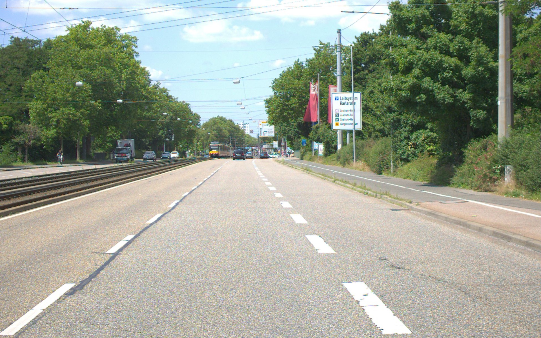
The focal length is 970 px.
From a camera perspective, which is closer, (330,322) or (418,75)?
(330,322)

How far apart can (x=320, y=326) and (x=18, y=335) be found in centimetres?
255

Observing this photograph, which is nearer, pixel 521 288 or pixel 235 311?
pixel 235 311

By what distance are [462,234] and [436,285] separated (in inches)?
281

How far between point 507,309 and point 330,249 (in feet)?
17.4

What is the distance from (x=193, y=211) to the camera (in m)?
23.4

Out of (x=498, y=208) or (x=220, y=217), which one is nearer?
(x=220, y=217)

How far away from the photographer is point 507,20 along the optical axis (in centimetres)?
3443

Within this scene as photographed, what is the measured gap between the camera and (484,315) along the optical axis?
9024mm

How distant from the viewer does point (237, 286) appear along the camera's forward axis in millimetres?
10800

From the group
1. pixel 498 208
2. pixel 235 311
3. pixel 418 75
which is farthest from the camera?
pixel 418 75

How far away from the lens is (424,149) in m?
47.2

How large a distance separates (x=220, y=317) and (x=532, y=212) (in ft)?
45.0

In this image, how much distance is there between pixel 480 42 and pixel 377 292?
84.5 ft

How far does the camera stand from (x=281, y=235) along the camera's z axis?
1693cm

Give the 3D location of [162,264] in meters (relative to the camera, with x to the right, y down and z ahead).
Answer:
(-1.39, 1.28, 12.61)

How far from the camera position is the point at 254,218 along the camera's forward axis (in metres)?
21.1

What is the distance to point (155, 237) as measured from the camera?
644 inches

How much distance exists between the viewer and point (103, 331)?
8.08 meters

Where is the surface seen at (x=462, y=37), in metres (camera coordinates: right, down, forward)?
(7.21, -4.73, 35.94)

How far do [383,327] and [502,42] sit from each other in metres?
28.8

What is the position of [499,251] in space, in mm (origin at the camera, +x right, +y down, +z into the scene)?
(3499, 1293, 14664)

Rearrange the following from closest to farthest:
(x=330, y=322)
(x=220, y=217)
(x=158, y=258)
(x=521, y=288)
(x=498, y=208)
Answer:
(x=330, y=322)
(x=521, y=288)
(x=158, y=258)
(x=220, y=217)
(x=498, y=208)
